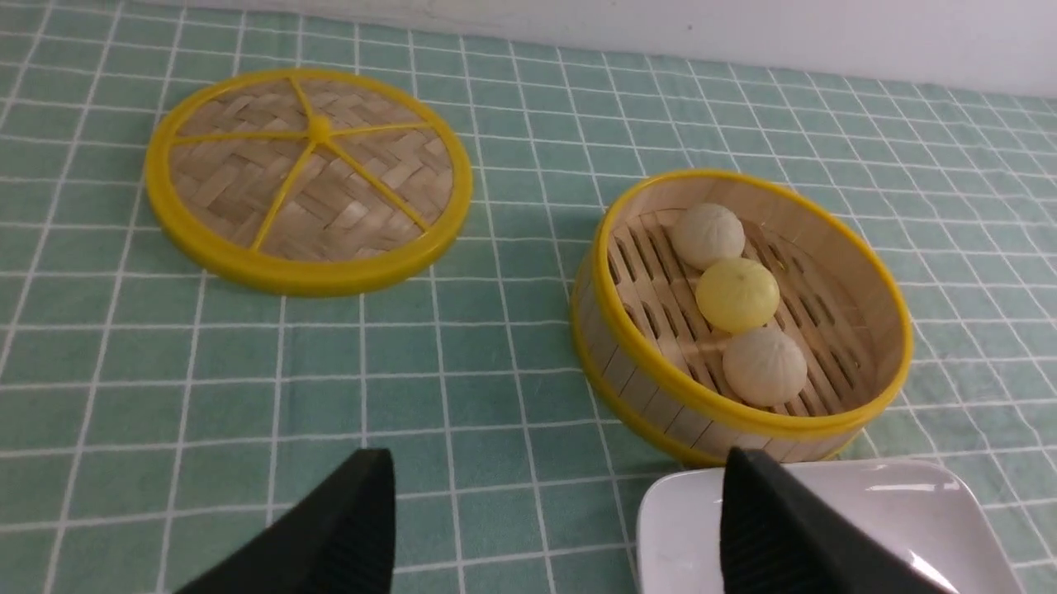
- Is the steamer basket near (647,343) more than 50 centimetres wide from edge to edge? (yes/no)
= No
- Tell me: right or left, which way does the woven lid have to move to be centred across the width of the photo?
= right
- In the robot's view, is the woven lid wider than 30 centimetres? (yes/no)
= No
